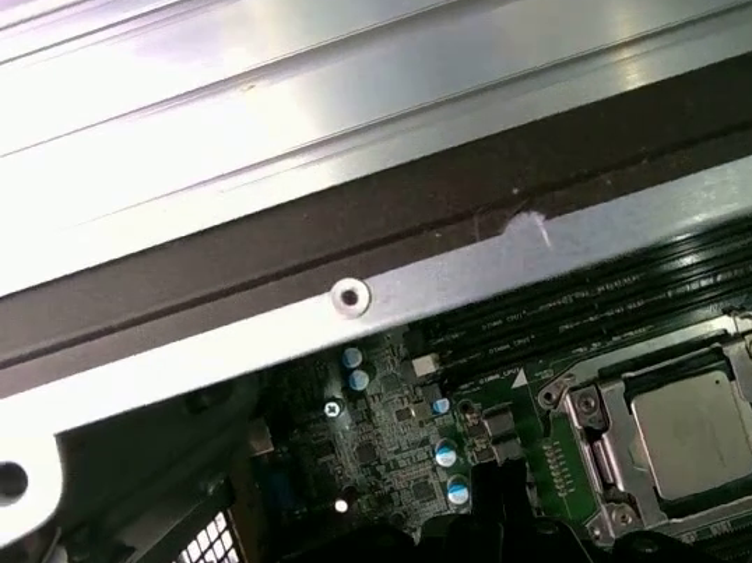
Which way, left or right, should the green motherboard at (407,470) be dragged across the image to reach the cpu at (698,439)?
Right
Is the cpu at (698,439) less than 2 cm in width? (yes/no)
No
